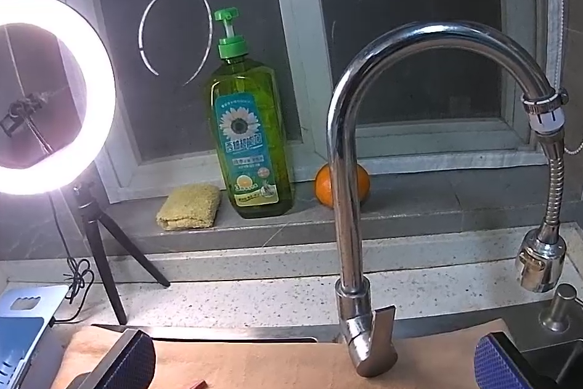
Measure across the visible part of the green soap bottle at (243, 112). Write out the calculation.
Actual size: about 9.0 cm
Opposite edges: (209, 118), (280, 107)
Size in the image = sqrt((280 - 209)^2 + (118 - 107)^2) = 72 px
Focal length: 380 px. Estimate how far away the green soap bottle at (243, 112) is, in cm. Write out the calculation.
Depth = focal length * actual size / size in the image = 380 * 9.0 / 72 = 47.5 cm
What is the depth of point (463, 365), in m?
0.340
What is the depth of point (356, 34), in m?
0.510
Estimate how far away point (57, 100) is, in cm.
47.3
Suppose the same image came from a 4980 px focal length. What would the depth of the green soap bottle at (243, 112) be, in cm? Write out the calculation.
Depth = focal length * actual size / size in the image = 4980 * 9.0 / 72 = 622.5 cm
